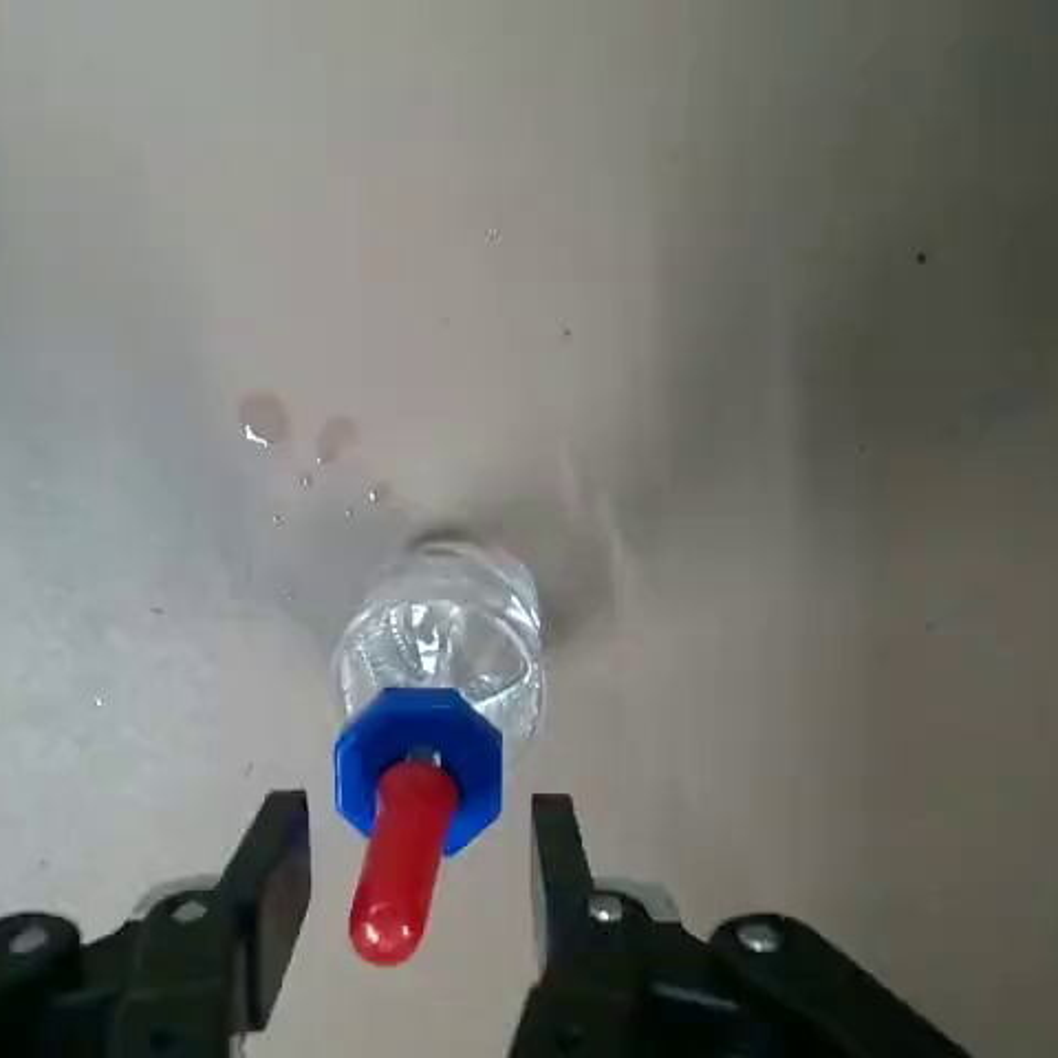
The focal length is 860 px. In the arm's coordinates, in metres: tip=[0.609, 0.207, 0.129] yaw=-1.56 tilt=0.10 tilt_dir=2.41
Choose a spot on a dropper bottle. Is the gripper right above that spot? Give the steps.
Dropper bottle: at (435, 686)
Spot straight below the gripper: (423, 831)
Gap right in the picture ≈ -0.002 m
Gap up in the picture ≈ 0.014 m
Picture right, in the arm's axes = (cos(yaw), sin(yaw)) = (cos(-1.56), sin(-1.56)) = (0.011, -1.000)
Picture up, in the arm's axes = (-sin(yaw), cos(yaw)) = (1.000, 0.011)
Move = gap right × picture right + gap up × picture up = -0.002 × (0.011, -1.000) + 0.014 × (1.000, 0.011) = (0.014, 0.002) m
New position = tip + move = (0.609, 0.207) + (0.014, 0.002) = (0.623, 0.209) m
Length of the move = √(0.014² + 0.002²) = 0.014 m
Lined up (within 0.02 m)? 0.014 < 0.02, so yes
